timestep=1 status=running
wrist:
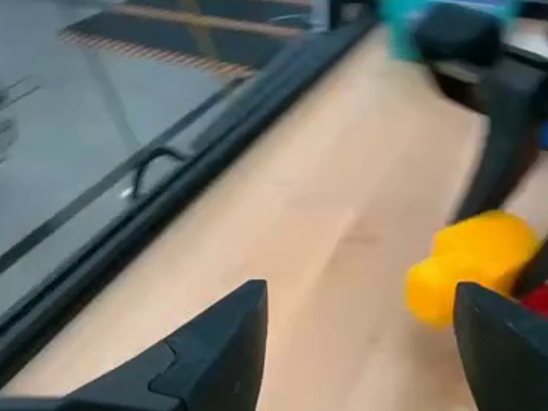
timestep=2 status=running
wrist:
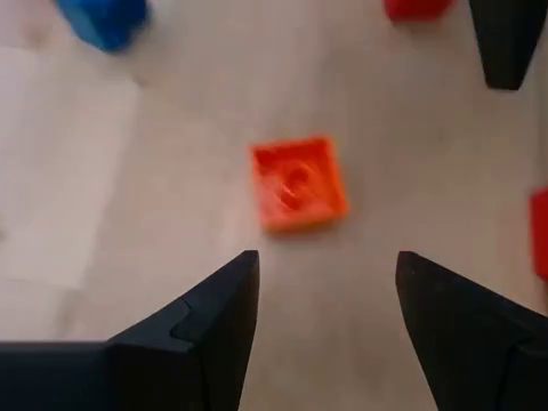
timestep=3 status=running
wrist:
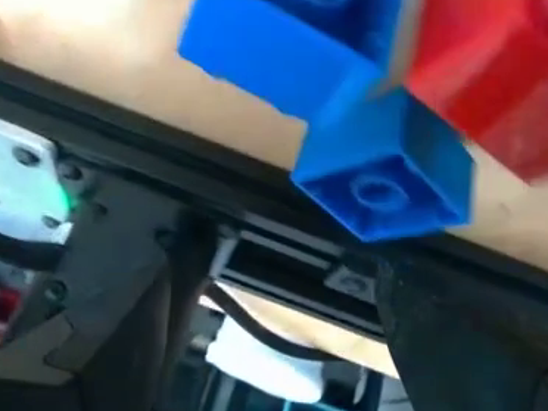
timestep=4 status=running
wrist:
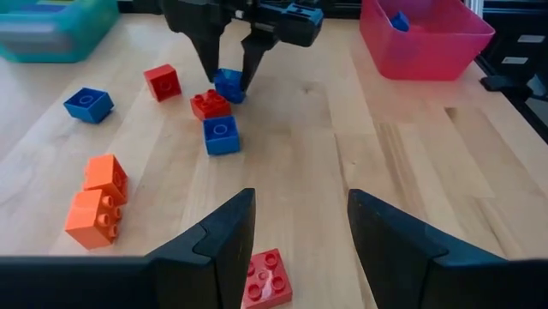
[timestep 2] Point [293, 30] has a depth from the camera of 7.1 in.
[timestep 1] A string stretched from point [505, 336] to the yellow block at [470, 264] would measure 4.4 in.
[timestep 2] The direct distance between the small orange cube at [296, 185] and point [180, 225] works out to 2.0 in.
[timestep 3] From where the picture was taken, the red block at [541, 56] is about 2.6 in away.
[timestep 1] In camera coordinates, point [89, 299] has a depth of 11.3 in.
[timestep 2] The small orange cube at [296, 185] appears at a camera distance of 5.5 in.
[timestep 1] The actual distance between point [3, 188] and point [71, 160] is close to 10.2 in.
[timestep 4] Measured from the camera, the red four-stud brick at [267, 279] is 7.2 in away.
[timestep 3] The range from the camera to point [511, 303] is 6.4 in.
